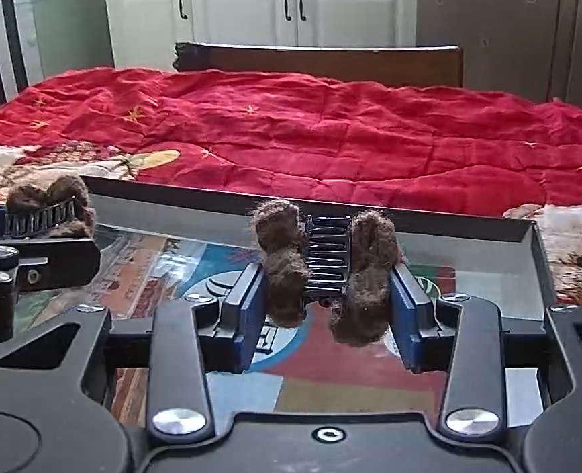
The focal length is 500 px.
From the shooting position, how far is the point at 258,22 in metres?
1.751

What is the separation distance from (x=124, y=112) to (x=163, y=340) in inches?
19.92

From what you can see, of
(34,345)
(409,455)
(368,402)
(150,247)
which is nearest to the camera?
(409,455)

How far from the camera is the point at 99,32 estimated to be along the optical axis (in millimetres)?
2100

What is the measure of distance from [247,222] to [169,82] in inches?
13.79

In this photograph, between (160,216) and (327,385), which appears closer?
(327,385)

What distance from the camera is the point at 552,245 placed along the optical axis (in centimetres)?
30.9

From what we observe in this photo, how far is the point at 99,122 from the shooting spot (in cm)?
51.8

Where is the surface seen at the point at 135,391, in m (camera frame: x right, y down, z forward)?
(-0.077, 0.079, 0.234)

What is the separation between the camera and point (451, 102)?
0.512m

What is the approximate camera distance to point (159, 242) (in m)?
0.332

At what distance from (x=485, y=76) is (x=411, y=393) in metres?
1.250

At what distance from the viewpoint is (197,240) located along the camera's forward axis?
1.087ft

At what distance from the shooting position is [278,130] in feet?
1.553

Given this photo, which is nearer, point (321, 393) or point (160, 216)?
point (321, 393)

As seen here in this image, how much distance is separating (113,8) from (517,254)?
7.009 feet

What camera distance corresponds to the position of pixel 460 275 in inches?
11.33

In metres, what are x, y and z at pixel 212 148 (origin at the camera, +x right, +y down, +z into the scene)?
(-0.075, -0.082, 0.466)

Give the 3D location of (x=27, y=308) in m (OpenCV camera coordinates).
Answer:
(-0.165, 0.050, 0.282)

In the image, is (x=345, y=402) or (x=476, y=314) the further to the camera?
(x=345, y=402)

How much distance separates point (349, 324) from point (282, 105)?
0.418 metres

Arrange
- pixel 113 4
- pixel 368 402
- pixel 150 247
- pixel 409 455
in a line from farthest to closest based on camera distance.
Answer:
1. pixel 113 4
2. pixel 150 247
3. pixel 368 402
4. pixel 409 455

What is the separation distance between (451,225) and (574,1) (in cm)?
116.4
